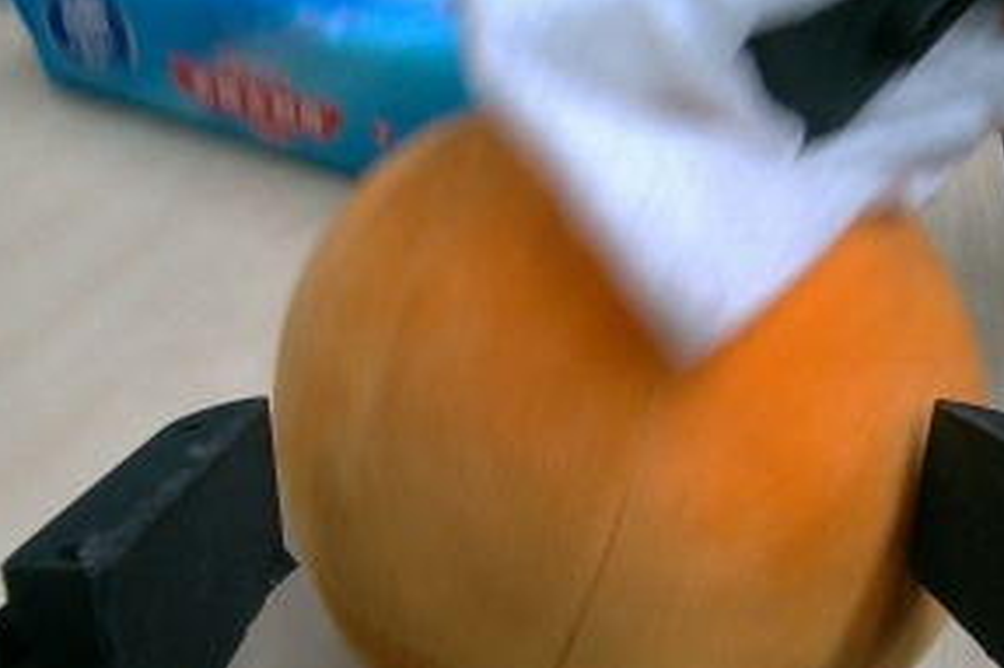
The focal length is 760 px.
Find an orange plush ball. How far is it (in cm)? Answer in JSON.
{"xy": [603, 522], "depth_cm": 9.0}
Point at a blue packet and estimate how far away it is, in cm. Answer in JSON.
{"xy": [299, 57], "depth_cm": 23.3}
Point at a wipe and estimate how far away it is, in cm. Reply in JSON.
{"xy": [711, 201], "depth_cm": 9.0}
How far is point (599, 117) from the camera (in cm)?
8.5
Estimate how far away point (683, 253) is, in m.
0.09
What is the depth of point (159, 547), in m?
0.07
